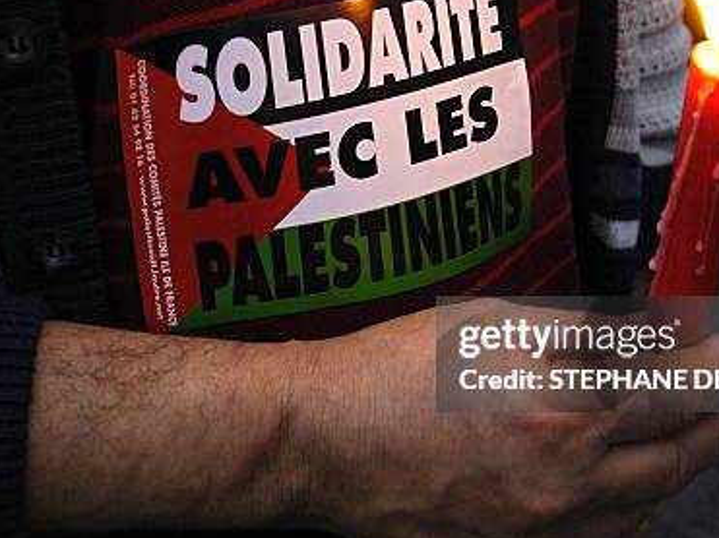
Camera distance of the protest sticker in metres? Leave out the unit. 0.628
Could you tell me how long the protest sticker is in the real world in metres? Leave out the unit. 0.142
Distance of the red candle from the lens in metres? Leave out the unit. 0.520
